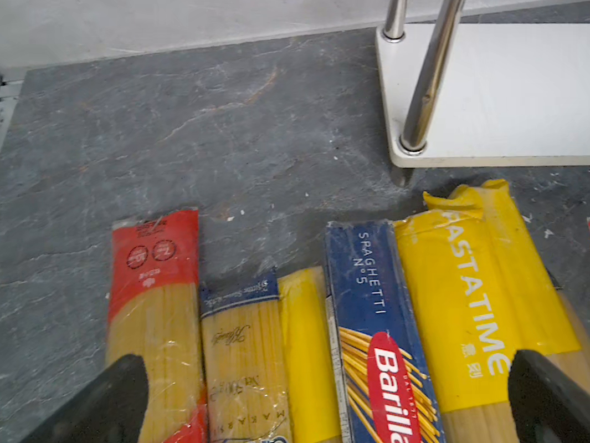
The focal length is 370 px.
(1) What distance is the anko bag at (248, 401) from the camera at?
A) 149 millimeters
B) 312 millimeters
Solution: B) 312 millimeters
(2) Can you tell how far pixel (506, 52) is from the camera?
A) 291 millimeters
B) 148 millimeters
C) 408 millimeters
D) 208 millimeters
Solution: C) 408 millimeters
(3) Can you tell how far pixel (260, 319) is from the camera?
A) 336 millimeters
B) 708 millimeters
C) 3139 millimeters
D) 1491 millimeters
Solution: A) 336 millimeters
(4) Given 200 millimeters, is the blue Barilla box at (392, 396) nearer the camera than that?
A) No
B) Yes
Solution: A) No
